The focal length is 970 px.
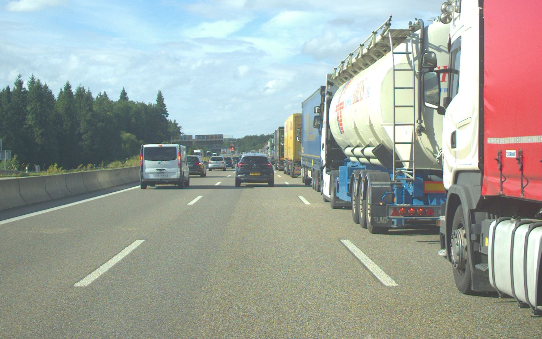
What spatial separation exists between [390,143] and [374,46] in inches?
116

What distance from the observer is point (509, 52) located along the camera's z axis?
820cm

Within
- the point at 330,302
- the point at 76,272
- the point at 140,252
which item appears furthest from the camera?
the point at 140,252

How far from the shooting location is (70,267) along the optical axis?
12.9 metres

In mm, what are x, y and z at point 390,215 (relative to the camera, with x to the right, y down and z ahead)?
(2219, 903, 17706)

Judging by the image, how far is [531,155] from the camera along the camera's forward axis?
758cm

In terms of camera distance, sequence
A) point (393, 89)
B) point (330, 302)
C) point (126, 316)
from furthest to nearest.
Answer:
point (393, 89)
point (330, 302)
point (126, 316)

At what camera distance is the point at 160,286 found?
11091mm

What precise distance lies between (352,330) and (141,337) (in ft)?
5.94

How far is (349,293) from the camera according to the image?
1068 cm

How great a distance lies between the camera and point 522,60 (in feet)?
26.1

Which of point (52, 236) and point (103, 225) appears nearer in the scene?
point (52, 236)

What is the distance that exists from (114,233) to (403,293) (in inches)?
359

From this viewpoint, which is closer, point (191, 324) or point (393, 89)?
point (191, 324)

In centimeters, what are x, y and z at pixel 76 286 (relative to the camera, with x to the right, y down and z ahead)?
(-220, 137, 1106)

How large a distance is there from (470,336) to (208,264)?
18.9 feet

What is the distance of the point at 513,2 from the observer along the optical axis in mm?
8168

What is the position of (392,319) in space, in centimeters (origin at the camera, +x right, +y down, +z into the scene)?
(113, 141, 891)

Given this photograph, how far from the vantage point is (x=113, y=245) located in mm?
15964

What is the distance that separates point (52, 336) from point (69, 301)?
1817 millimetres

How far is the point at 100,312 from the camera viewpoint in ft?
30.9

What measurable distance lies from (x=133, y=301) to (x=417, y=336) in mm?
3291

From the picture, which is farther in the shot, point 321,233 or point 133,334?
point 321,233
